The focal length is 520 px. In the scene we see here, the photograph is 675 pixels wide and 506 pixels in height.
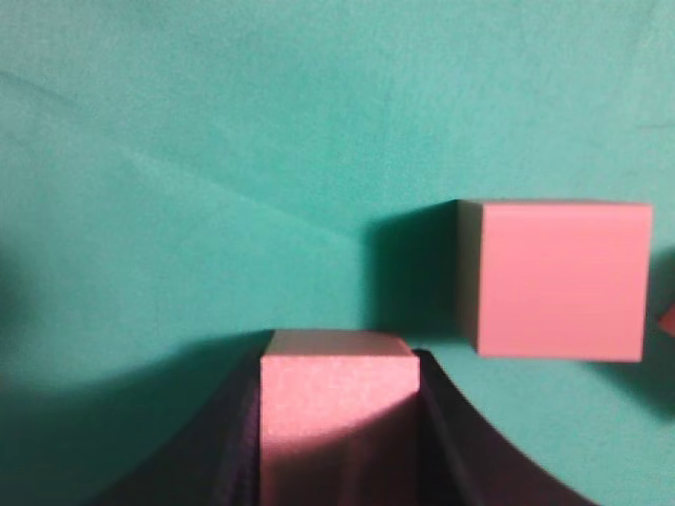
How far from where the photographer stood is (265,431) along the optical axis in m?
0.091

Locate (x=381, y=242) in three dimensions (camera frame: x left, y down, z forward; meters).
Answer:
(-0.010, 0.002, 0.129)

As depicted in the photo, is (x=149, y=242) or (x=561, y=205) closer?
(x=561, y=205)

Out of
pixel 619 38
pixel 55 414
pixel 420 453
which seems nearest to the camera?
pixel 420 453

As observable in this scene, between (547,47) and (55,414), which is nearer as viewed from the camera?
(547,47)

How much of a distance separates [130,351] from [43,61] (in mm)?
77

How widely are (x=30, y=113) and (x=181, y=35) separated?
44 mm

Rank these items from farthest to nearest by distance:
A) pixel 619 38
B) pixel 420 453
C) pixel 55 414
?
pixel 55 414, pixel 619 38, pixel 420 453

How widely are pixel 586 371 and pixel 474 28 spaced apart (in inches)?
3.44

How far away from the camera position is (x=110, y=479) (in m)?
0.141

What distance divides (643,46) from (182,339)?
132 millimetres

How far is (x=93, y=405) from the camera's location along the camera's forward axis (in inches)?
5.50

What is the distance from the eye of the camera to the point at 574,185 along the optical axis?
0.124 m

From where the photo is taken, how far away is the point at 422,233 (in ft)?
0.420

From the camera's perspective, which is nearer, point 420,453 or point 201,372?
point 420,453

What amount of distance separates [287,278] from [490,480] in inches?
2.88

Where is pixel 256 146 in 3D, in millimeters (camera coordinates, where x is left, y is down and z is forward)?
(21, -22, 129)

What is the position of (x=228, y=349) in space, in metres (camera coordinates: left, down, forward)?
(0.029, 0.030, 0.135)

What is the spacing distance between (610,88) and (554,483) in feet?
0.297

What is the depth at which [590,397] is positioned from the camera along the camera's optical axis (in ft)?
0.426

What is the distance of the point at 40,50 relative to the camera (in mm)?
131

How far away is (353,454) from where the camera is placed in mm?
98

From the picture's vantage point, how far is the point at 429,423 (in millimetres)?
86
